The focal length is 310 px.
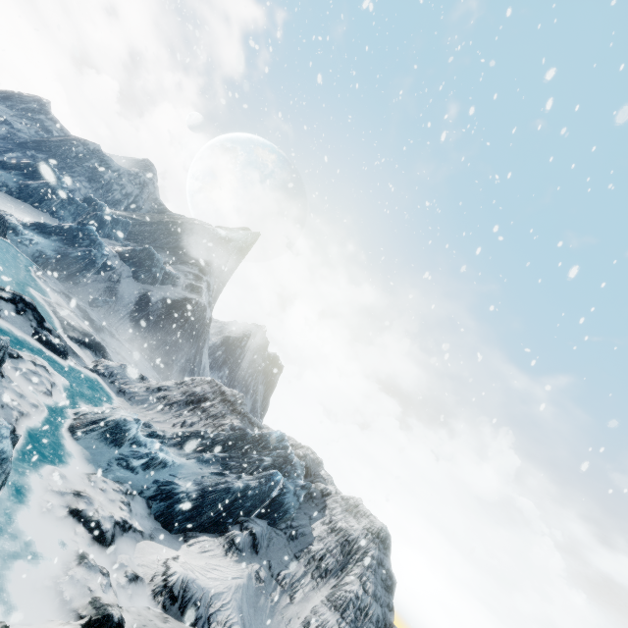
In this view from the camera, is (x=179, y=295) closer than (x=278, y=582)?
No

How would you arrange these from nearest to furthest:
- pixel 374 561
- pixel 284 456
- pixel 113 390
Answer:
pixel 374 561
pixel 284 456
pixel 113 390

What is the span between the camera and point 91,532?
7.77 meters

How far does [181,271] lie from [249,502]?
45508 millimetres

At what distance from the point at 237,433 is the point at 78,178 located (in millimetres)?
86940

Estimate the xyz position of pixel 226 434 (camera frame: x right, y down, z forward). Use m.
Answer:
(-4.62, 6.32, 16.52)

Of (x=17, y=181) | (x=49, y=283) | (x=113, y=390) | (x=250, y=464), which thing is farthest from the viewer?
(x=17, y=181)

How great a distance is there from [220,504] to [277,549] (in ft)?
9.49

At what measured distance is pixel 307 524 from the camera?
563 inches

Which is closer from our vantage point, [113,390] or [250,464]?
[250,464]

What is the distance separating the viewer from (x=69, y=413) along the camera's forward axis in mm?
11953

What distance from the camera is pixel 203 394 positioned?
849 inches

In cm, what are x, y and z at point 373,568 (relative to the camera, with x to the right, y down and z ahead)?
(239, 1026, 1265)

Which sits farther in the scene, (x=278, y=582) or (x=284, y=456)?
(x=284, y=456)

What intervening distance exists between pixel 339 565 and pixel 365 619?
180 cm

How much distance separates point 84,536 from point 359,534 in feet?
35.0

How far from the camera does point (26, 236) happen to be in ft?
94.4

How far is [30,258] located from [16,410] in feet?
89.6

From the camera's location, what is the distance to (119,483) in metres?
10.4

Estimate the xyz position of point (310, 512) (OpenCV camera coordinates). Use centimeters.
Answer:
(-17, 975, 1541)

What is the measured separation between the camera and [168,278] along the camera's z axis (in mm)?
46281

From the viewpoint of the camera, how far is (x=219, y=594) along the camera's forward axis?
9062mm

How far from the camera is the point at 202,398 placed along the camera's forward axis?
2125cm
